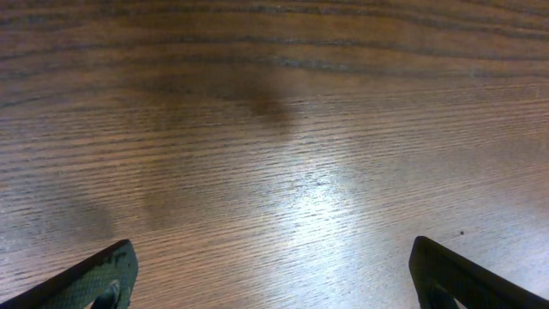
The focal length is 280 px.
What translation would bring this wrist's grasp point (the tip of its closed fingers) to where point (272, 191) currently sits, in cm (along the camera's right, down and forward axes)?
(0.0, -1.8, 2.6)

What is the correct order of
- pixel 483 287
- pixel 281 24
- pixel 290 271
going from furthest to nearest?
pixel 290 271, pixel 281 24, pixel 483 287

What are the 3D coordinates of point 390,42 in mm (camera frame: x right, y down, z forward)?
(48, -47, 115)

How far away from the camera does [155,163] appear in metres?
0.098

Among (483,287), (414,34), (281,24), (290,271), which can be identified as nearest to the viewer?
(483,287)

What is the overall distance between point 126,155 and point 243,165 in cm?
4.2

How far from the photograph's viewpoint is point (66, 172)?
0.292ft

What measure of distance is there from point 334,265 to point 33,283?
0.442ft

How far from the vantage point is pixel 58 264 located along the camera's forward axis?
0.099 m

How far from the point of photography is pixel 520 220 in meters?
0.224

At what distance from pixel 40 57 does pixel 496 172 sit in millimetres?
239

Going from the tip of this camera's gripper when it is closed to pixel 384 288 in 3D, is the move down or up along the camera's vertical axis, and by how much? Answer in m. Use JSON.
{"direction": "down", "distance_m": 0.057}

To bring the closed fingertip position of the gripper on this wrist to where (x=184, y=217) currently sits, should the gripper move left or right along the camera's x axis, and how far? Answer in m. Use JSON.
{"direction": "left", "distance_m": 0.035}

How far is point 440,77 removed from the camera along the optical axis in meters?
0.133

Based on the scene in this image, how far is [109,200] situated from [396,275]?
17.9cm

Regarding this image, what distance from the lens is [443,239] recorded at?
0.627 ft

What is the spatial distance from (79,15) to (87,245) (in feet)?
0.254

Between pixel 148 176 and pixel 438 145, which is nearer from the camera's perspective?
pixel 148 176

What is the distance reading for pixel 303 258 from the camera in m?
0.146

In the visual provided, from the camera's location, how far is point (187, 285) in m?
0.124

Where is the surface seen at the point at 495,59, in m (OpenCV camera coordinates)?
(0.113, -0.049, 0.142)

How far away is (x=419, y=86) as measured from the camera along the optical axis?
13.0cm

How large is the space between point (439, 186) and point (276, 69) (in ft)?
0.418

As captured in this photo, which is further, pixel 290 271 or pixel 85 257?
pixel 290 271

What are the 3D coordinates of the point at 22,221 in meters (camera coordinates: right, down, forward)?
(-0.082, 0.022, 0.090)

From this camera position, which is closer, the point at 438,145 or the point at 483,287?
the point at 483,287

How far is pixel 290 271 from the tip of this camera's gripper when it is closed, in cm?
5.8
